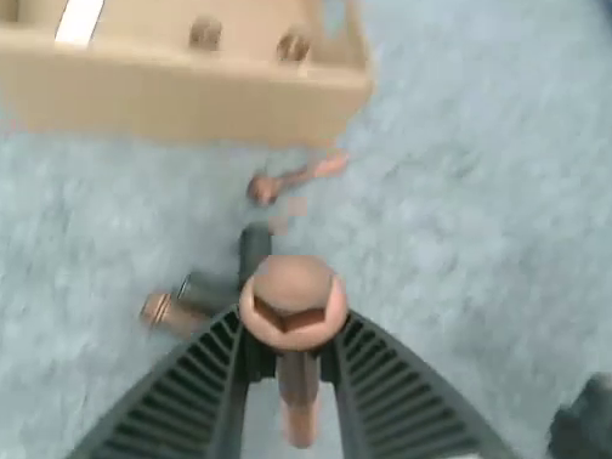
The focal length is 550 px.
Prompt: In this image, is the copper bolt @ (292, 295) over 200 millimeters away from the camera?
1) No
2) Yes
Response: 1

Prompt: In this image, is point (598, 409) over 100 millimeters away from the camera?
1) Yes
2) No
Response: 1

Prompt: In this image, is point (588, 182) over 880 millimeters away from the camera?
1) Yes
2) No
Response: 2

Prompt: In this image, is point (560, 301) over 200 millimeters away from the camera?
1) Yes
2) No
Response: 1

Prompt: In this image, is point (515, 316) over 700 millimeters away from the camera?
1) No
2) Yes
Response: 1

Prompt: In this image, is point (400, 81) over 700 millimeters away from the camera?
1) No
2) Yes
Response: 1

